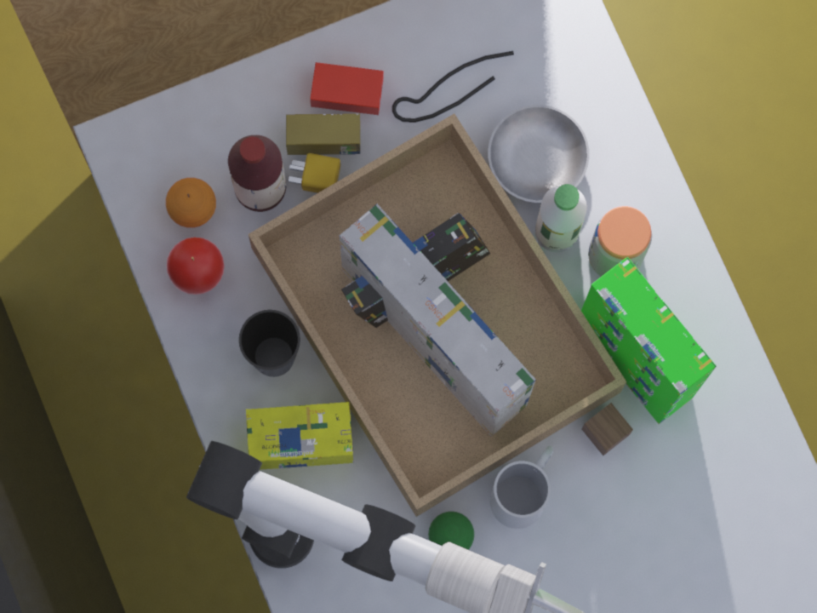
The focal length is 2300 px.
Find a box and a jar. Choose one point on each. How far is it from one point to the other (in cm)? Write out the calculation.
Box: at (322, 134), depth ≈ 290.4 cm
Jar: at (619, 239), depth ≈ 280.0 cm
Gap across the image ≈ 38.9 cm
Depth gap = 290.4 - 280.0 = 10.4 cm
Total distance = √(gap across the image² + depth gap²) = √(38.9² + 10.4²) = 40.3 cm
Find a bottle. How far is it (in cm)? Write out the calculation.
Location: (257, 173)
Edge pixels: (231, 178), (282, 168)
Span in the image = √((282 - 231)² + (178 - 168)²) = 52 px
Physical span ≈ 6.3 cm
Distance from the camera = focal length × physical span / span in the image = 2300 × 6.3 / 52 = 278.7 cm
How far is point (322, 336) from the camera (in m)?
2.895
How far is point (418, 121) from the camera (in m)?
2.955
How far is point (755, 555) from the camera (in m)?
2.845
